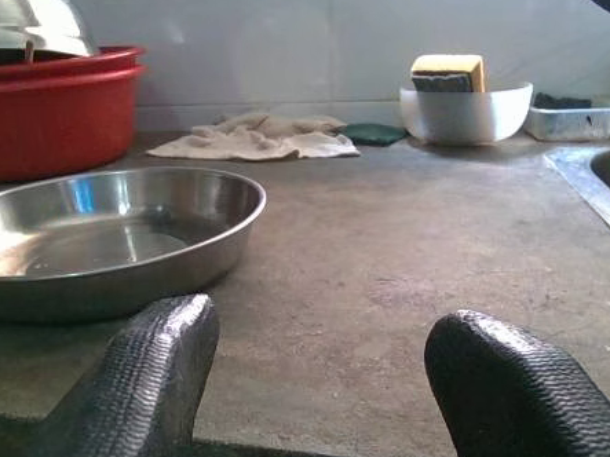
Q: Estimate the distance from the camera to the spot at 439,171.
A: approximately 495 mm
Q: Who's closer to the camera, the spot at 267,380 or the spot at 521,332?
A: the spot at 521,332
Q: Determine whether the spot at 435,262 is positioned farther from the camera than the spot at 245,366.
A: yes
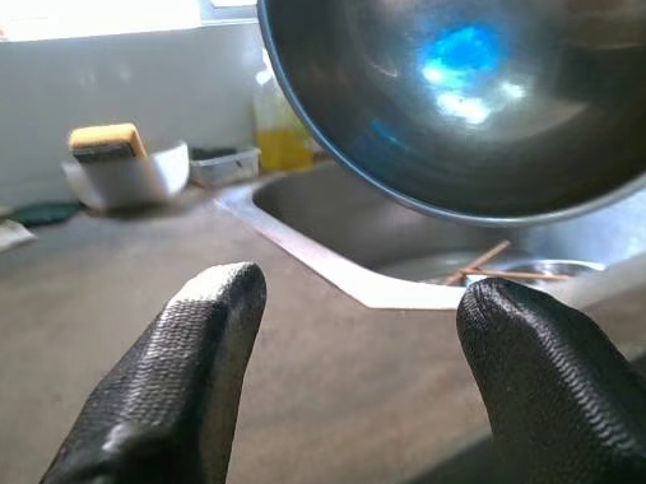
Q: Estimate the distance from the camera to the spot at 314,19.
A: approximately 183 mm
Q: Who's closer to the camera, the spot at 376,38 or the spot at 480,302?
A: the spot at 480,302
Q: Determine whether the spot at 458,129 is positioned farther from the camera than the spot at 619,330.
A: no
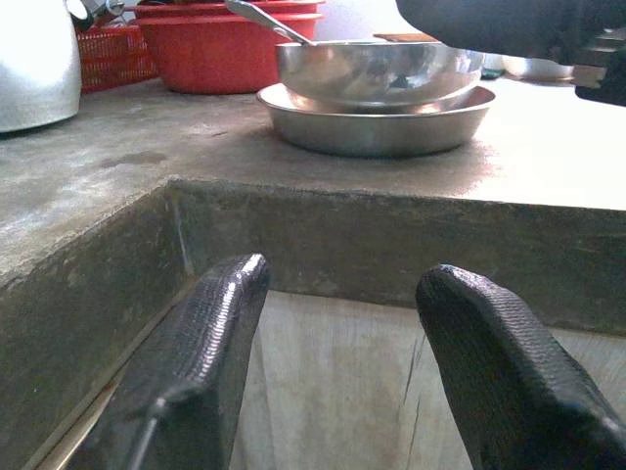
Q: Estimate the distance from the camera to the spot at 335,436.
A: approximately 365 mm
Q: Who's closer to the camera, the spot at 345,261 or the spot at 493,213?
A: the spot at 493,213
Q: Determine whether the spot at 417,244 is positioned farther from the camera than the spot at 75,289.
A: yes
